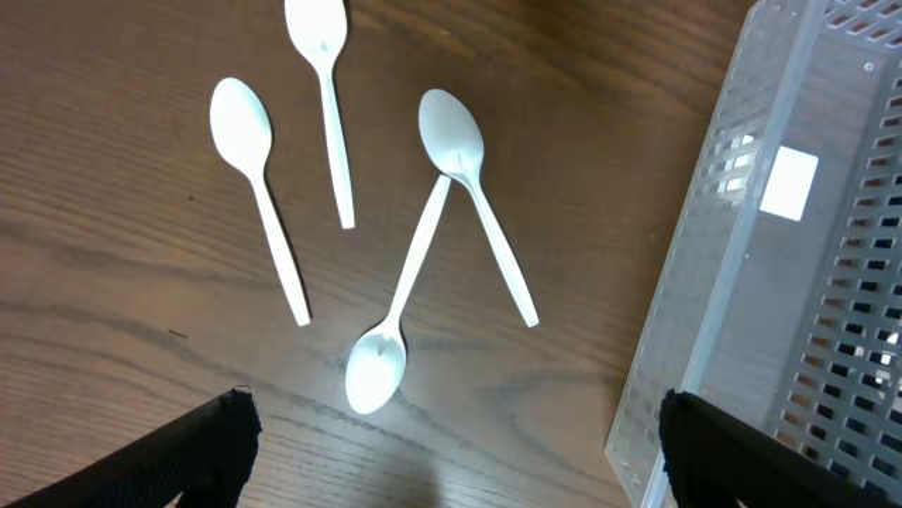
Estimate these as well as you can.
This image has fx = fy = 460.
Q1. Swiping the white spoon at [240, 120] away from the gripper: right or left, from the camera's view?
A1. left

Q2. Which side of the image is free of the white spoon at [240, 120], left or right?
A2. right

